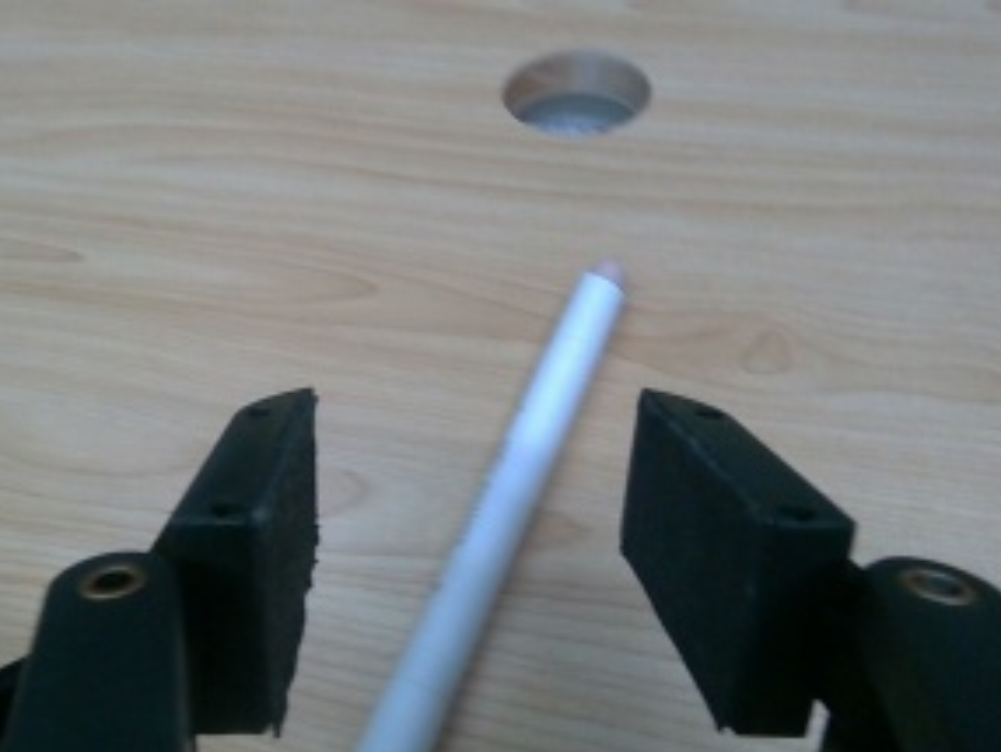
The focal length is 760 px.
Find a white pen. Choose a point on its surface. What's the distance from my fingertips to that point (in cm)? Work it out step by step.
Where the fingertips would meet: pixel (458, 463), depth ≈ 11.2 cm
White pen: pixel (498, 526), depth ≈ 16.0 cm
Forward = object depth - fingertip depth = 16.0 - 11.2 = 4.8 cm
Right of the fingertips ≈ 1.2 cm
Down from the fingertips ≈ 1.6 cm
Distance = √(forward² + right² + down²) = √(4.8² + 1.2² + 1.6²) = 5.2 cm
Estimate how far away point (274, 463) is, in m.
0.09
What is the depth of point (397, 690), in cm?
14.4
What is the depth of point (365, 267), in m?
0.22
